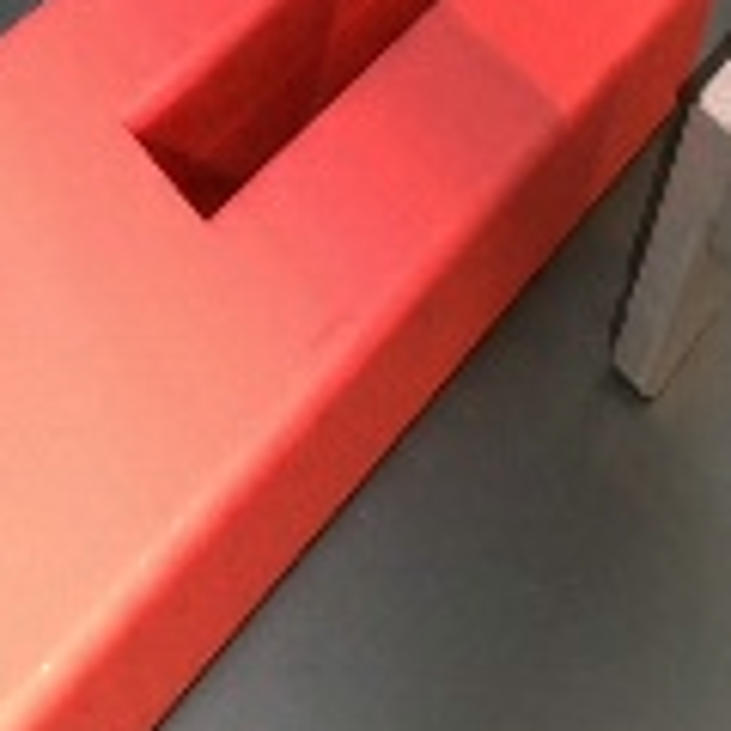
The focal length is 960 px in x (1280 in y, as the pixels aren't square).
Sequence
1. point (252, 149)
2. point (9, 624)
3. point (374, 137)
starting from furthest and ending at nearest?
point (252, 149) > point (374, 137) > point (9, 624)

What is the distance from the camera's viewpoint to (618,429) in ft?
0.422

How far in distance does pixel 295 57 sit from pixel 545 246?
0.135 ft

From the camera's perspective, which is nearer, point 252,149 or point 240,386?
point 240,386

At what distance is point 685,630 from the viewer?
0.118 m

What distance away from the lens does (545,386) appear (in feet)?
0.432

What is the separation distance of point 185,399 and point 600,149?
0.208ft

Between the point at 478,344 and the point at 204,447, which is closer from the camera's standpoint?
the point at 204,447

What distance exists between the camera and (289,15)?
13.1cm

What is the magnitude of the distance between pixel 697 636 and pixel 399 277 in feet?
0.162

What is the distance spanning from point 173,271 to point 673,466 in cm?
6.7

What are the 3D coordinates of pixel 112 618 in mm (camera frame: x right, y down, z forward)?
(-25, 19, 95)

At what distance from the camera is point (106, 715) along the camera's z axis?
102mm

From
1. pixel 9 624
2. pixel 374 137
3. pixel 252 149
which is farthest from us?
pixel 252 149

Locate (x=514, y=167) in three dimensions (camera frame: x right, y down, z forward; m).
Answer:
(0.018, -0.018, 0.115)

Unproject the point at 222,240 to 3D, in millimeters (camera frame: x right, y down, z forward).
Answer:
(-17, -11, 112)

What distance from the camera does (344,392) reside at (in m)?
0.107

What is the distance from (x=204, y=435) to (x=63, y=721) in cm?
2.5

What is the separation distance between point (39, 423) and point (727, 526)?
0.277ft

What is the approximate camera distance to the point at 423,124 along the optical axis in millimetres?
118

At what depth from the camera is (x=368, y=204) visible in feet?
0.372

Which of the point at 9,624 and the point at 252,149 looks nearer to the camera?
the point at 9,624

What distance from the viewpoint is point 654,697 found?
0.115 meters
